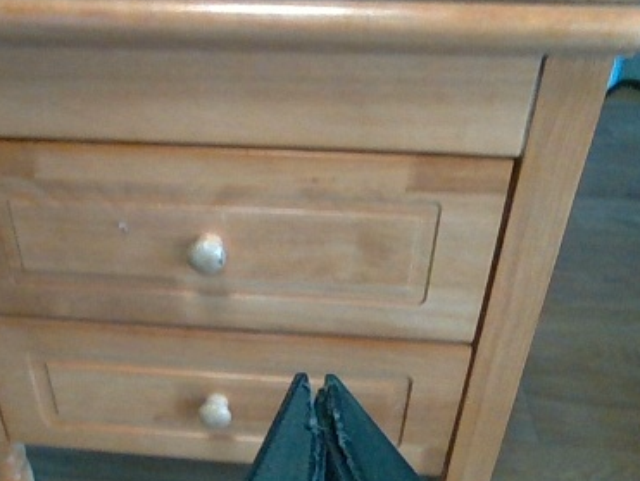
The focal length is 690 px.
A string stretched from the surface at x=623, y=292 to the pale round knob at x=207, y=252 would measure 76cm.
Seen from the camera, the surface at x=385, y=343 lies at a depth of 51cm.
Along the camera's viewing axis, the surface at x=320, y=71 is 39cm out.
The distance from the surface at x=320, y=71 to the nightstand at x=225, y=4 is 6cm.
